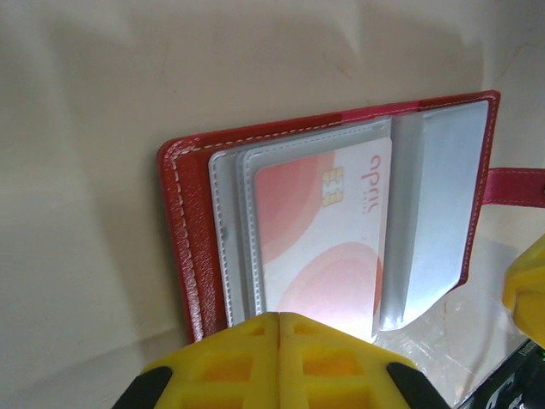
How far into the scene is pixel 482,362, counting from the camera? Tell me briefly. Roughly 28.1 centimetres.
Compute the depth of pixel 100,386 in camera coordinates. Tell me briefly. It's 9.0 centimetres away.
Distance of pixel 294,60 from the lens? Tell me briefly. Estimated at 9.4 centimetres.
Depth reading at pixel 334,24? Tell me briefly. 9.8 centimetres, roughly.
Pixel 334,24 to pixel 294,60, how far? Tell me briefly. I get 1.8 centimetres.
Where along the depth axis is pixel 106,272, counting from the camera? Tell me briefly. About 8.2 centimetres.
Say the depth of pixel 106,260. Tell me briefly. It's 8.1 centimetres away.
